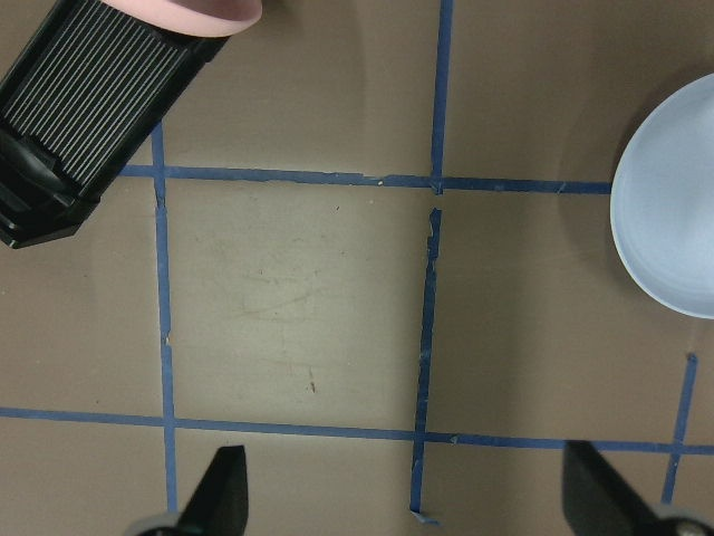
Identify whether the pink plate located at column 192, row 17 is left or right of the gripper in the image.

Left.

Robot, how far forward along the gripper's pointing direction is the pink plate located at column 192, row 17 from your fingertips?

157 mm.

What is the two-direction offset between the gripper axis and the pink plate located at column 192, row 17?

Left by 110 mm and up by 186 mm.

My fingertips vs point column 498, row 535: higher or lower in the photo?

Higher.

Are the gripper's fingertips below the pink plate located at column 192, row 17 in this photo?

Yes.

